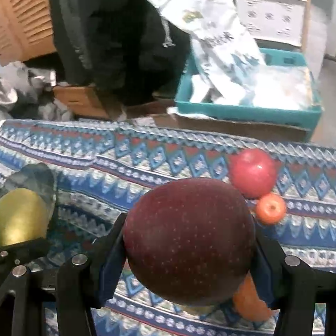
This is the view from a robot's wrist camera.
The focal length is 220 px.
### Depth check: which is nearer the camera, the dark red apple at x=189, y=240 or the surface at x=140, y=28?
The dark red apple at x=189, y=240.

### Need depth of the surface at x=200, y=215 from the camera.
8.5 centimetres.

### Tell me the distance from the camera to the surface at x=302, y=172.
30.1 centimetres.

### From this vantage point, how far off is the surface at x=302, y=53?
51.2 centimetres.

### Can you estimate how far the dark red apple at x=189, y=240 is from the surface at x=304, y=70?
43.7 centimetres.

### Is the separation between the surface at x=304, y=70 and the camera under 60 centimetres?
Yes.

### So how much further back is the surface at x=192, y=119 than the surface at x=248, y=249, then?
42.3 centimetres.

